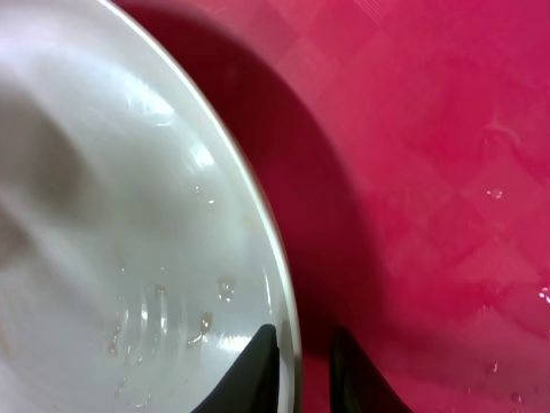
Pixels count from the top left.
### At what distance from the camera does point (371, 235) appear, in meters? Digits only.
0.09

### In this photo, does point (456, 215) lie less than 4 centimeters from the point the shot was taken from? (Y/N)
N

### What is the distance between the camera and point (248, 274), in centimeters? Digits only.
10

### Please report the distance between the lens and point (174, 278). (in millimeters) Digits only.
107

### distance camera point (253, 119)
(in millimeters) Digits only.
92

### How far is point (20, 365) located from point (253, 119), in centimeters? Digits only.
13

